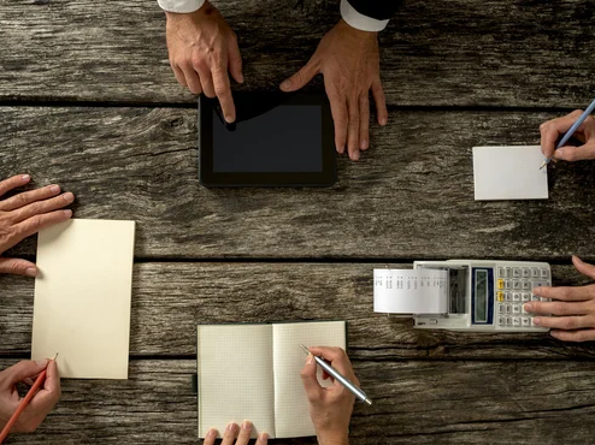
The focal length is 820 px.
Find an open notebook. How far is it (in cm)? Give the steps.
Pixel: (259, 374)
Endpoints: (199, 403), (345, 333)
Size in the image = sqrt((345 - 199)^2 + (403 - 333)^2) = 162 px
Physical size: about 22.5 cm
Distance = focal length * physical size / size in the image = 820 * 22.5 / 162 = 113.9 cm
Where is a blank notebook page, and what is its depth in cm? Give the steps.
Pixel: (84, 297)
Endpoints: (82, 377), (87, 219)
Size in the image = sqrt((87 - 82)^2 + (377 - 219)^2) = 158 px
Physical size: about 21.9 cm
Distance = focal length * physical size / size in the image = 820 * 21.9 / 158 = 113.7 cm
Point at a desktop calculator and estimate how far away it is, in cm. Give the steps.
Pixel: (487, 295)
Endpoints: (414, 313), (551, 284)
Size in the image = sqrt((551 - 414)^2 + (313 - 284)^2) = 140 px
Physical size: about 19.5 cm
Distance = focal length * physical size / size in the image = 820 * 19.5 / 140 = 114.2 cm
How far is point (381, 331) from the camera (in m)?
1.170
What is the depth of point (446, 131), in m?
1.197
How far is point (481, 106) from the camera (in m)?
1.204
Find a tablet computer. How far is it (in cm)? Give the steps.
Pixel: (267, 141)
Endpoints: (200, 143), (333, 140)
Size in the image = sqrt((333 - 200)^2 + (143 - 140)^2) = 133 px
Physical size: about 18.7 cm
Distance = focal length * physical size / size in the image = 820 * 18.7 / 133 = 115.3 cm
